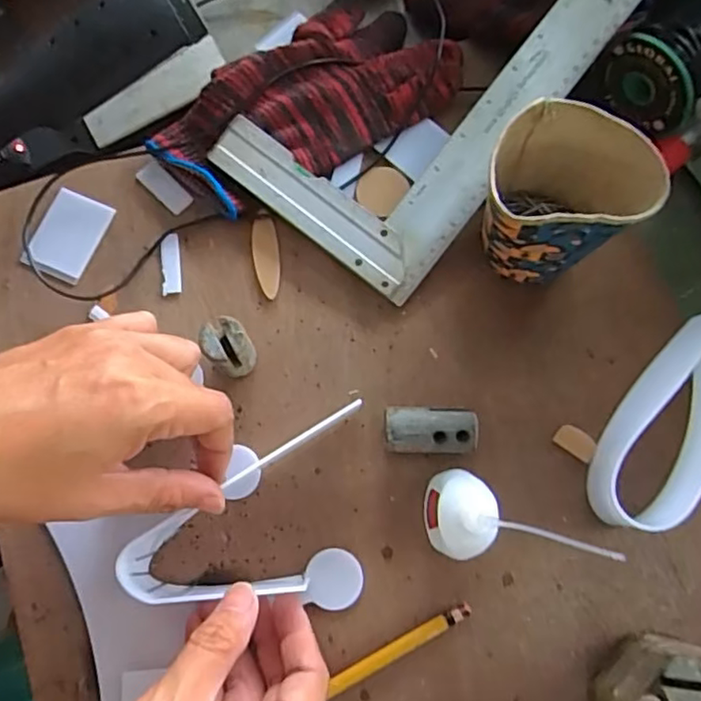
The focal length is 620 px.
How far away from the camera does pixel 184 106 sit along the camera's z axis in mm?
409

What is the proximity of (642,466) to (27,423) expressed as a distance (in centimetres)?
32.0

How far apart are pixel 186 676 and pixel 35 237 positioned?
0.272m

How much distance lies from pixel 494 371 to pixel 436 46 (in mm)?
217

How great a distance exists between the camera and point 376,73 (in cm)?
40.3

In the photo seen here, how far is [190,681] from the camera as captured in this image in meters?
0.262

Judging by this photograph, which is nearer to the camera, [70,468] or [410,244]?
[70,468]

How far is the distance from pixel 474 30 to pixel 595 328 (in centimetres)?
21.4

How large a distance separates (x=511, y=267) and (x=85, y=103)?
26.7cm

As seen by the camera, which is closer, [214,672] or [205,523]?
[214,672]

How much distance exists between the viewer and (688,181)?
41.3cm

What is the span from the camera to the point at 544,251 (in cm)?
32.7

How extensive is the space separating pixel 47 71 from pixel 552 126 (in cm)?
28.9

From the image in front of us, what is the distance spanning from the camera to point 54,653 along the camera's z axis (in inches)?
13.28

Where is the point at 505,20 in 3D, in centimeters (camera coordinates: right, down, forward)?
(10.0, -21.4, 40.3)

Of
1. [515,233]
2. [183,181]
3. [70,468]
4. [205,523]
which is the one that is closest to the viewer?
[70,468]

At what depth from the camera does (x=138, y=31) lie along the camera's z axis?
1.154 ft

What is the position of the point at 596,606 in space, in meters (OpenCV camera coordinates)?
(0.135, 0.140, 0.340)

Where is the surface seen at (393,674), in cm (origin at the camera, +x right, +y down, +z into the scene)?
(2.3, 17.4, 33.3)

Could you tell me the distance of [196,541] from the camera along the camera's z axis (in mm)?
352

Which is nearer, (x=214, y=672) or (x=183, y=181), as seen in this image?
(x=214, y=672)

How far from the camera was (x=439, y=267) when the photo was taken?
37.9 centimetres

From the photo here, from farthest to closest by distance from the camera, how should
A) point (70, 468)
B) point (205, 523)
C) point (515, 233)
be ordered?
point (205, 523)
point (515, 233)
point (70, 468)
